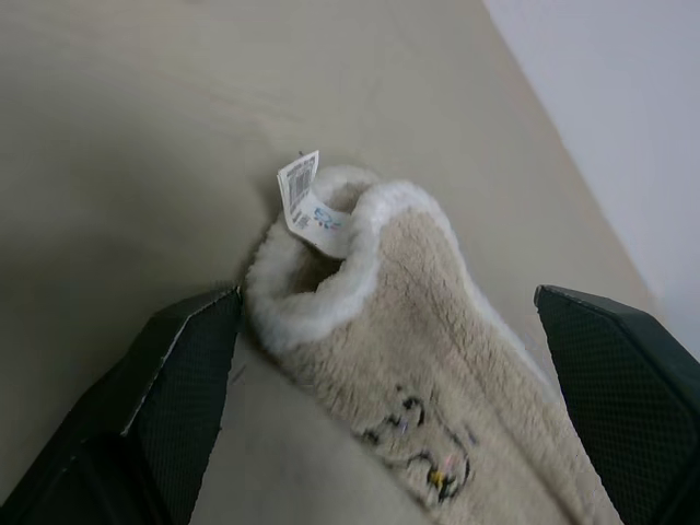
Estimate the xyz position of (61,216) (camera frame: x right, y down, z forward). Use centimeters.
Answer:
(-5.7, -1.0, 8.3)

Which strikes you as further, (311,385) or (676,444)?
(311,385)

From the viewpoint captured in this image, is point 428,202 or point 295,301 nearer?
point 295,301

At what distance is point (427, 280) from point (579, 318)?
0.173 feet

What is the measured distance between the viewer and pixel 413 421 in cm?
12.4

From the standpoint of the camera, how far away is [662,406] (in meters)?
0.062

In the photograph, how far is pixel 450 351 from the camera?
14.1 cm

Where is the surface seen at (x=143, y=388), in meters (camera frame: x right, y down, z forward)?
(-0.029, 0.017, 0.061)

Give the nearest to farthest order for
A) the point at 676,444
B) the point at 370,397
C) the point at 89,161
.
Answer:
the point at 676,444, the point at 89,161, the point at 370,397

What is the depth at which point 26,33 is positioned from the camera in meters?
0.091

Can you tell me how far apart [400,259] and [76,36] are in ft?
0.323

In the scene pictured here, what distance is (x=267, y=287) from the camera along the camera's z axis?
105 millimetres

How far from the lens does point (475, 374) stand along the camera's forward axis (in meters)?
0.143

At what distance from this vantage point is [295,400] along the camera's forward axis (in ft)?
0.341

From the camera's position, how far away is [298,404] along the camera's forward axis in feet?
0.342

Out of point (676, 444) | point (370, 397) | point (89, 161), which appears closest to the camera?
point (676, 444)

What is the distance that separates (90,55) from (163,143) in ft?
0.083

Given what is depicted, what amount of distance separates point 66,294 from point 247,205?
0.163ft

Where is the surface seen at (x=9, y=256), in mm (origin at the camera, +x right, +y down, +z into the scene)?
(-60, -2, 75)

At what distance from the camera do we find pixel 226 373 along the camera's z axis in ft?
0.303

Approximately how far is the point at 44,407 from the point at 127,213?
0.041 metres

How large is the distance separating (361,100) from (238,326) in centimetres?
13.2
